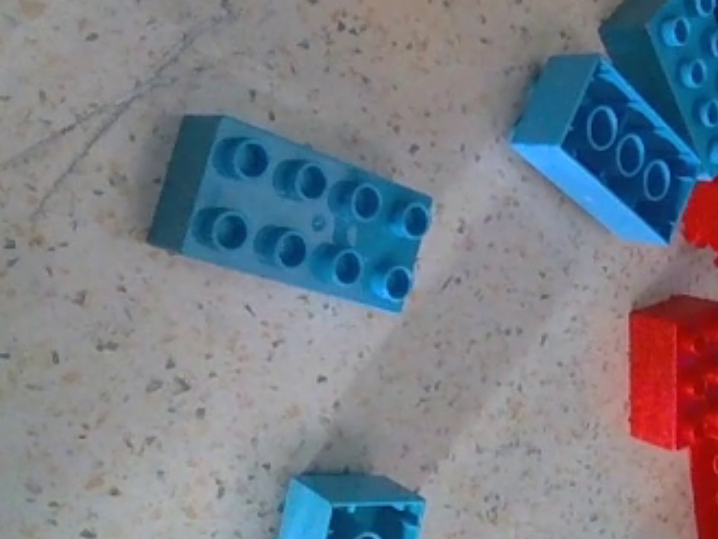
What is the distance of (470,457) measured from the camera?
0.267m

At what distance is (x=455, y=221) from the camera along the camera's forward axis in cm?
24.9

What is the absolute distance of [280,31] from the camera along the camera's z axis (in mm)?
207

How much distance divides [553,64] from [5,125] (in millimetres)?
155

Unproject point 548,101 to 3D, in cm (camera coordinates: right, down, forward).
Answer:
(5.5, -4.9, 24.6)

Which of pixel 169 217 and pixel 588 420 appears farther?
pixel 588 420

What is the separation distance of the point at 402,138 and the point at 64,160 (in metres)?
0.092

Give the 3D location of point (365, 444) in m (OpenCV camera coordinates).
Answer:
(0.002, 0.049, 0.241)

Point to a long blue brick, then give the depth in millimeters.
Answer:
(293,210), 195 millimeters

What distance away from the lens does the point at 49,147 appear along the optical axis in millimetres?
179

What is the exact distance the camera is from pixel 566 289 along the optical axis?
28.2cm

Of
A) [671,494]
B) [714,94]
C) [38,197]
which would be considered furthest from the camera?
[671,494]

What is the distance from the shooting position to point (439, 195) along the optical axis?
0.244 metres

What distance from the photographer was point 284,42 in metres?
0.208

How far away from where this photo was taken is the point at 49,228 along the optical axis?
0.596 feet

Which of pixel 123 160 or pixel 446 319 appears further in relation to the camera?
pixel 446 319

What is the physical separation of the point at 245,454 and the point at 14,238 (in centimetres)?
8.1
